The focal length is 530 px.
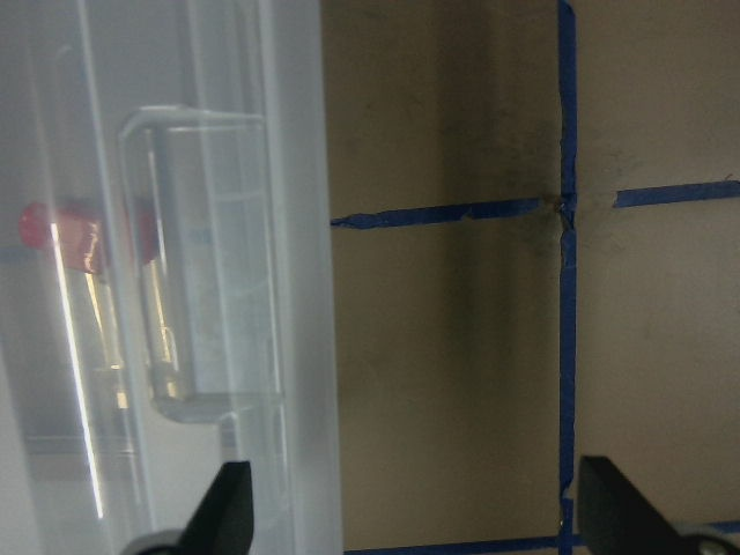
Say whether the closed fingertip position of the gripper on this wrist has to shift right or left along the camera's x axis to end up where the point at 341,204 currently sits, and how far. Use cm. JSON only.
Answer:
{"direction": "left", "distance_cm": 3.2}

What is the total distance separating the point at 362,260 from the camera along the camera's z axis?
0.329 m

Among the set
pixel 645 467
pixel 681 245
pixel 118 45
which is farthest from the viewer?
pixel 645 467

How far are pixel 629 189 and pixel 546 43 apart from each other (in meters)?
0.098

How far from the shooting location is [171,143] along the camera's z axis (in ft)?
1.001

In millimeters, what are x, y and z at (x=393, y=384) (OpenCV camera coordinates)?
(11, 72, 348)

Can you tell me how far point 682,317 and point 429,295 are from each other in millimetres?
161

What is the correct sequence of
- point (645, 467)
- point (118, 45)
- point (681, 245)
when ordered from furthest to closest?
point (645, 467) > point (681, 245) > point (118, 45)

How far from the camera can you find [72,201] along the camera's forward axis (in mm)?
315

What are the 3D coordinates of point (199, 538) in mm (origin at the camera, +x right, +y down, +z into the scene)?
(-37, 55, 110)

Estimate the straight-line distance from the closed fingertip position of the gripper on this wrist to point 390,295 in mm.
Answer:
181

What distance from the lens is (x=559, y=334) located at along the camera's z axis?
0.340 meters

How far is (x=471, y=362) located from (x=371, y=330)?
0.068m

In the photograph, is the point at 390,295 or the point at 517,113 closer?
the point at 517,113

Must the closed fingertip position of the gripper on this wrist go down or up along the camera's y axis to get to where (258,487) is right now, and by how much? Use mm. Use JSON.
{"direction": "down", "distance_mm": 78}

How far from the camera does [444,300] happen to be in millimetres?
335

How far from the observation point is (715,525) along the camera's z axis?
1.220ft

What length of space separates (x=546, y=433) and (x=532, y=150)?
18.4 cm

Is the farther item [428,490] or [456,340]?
[428,490]

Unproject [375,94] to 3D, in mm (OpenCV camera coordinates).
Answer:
(-1, -103, 306)

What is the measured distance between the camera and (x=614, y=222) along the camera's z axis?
0.322 meters

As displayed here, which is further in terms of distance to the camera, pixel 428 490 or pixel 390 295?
pixel 428 490

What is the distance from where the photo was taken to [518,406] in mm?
352

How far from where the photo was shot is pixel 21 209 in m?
0.319

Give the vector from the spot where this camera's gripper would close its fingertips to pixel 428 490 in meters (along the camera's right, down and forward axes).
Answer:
(0.024, 0.089, 0.207)

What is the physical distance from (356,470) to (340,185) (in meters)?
0.191

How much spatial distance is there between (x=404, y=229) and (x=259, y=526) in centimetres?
21.6
